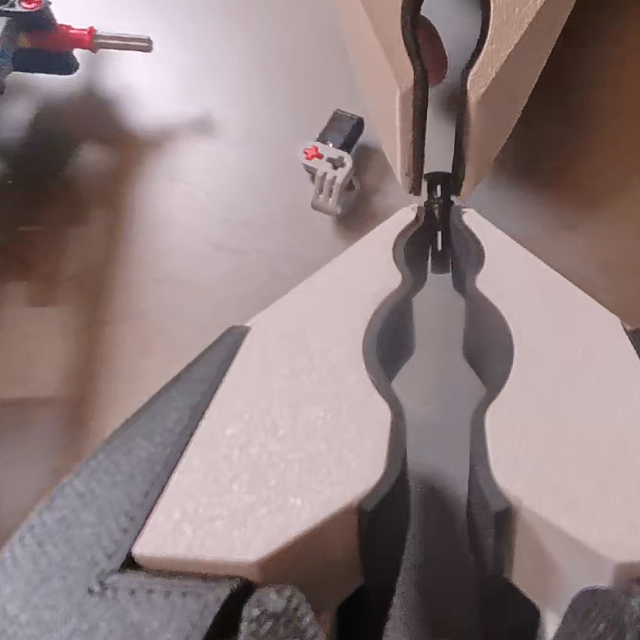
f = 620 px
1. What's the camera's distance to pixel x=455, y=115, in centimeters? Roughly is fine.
18 centimeters
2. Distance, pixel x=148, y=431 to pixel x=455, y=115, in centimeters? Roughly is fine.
14 centimeters
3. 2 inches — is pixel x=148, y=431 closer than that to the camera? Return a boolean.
false
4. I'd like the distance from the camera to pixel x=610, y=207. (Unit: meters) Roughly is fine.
0.16 meters
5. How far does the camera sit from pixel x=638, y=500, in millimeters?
66 millimeters
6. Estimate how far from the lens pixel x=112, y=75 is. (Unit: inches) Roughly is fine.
9 inches
